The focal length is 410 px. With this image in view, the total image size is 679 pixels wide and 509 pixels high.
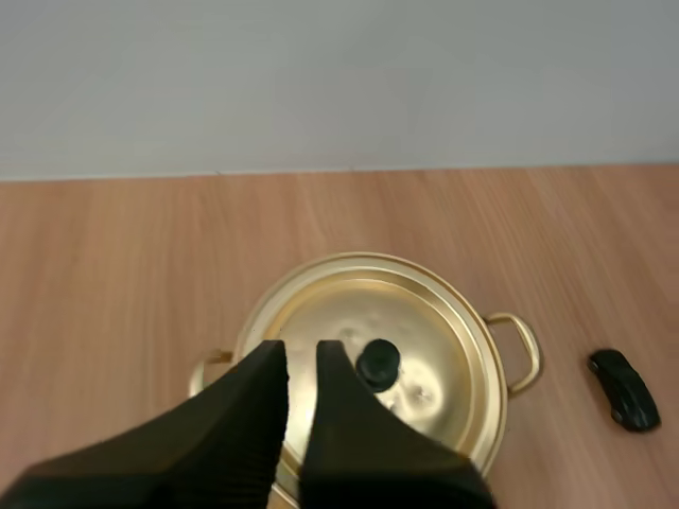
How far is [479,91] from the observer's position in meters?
0.374

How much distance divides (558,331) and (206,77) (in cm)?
37.0

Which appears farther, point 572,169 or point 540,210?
point 572,169

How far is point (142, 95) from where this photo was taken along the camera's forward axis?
0.323 meters

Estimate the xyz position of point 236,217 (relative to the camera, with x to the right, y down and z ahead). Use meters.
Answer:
(-0.105, -0.034, 0.391)

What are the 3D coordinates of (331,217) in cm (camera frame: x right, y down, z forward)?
(-1.5, -3.5, 40.6)

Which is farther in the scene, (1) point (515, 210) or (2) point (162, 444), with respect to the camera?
(1) point (515, 210)

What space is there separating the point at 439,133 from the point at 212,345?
0.291 meters

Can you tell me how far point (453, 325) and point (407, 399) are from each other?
0.065 m

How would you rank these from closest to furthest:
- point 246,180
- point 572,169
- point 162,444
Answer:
point 162,444, point 246,180, point 572,169

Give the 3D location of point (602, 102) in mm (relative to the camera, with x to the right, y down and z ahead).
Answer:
(256, -152, 410)

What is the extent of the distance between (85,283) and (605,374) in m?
0.439

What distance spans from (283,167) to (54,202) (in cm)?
21.3

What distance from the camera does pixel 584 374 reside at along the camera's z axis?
1.159ft

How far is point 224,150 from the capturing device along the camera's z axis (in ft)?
1.267

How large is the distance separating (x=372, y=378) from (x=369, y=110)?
0.802 ft

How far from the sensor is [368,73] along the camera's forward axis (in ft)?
1.112

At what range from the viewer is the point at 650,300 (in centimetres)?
40.2

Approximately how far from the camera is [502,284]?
39.0cm

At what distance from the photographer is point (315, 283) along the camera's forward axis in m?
0.286

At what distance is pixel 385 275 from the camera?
0.975ft

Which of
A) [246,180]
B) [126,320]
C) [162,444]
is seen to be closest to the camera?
[162,444]

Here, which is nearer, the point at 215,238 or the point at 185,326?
the point at 185,326
